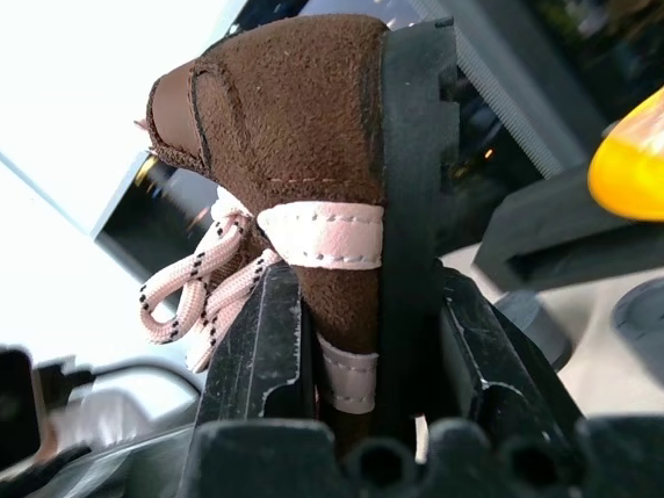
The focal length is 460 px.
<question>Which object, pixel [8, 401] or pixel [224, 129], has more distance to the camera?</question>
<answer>pixel [8, 401]</answer>
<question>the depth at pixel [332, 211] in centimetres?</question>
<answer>7.0 centimetres</answer>
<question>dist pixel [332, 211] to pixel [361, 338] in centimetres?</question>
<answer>2.1 centimetres</answer>
